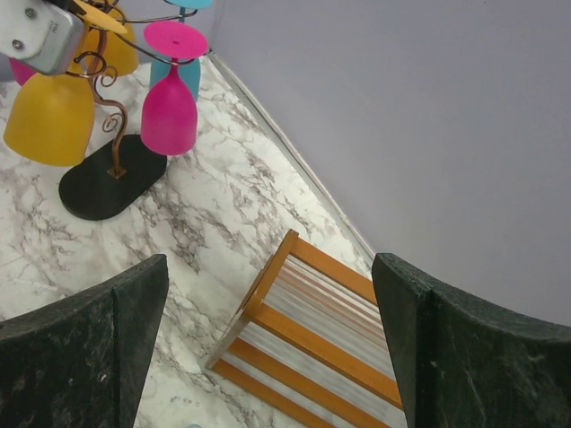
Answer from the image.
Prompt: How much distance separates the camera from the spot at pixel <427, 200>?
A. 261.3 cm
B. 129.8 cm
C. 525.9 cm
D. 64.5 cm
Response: D.

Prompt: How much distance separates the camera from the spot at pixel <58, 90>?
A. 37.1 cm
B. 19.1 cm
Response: A.

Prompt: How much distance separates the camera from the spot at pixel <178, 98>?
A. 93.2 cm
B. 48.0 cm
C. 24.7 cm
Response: B.

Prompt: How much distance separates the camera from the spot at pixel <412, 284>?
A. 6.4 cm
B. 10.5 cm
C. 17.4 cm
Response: B.

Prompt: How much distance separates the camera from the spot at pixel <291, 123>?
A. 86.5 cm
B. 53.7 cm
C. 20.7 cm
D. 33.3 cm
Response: A.

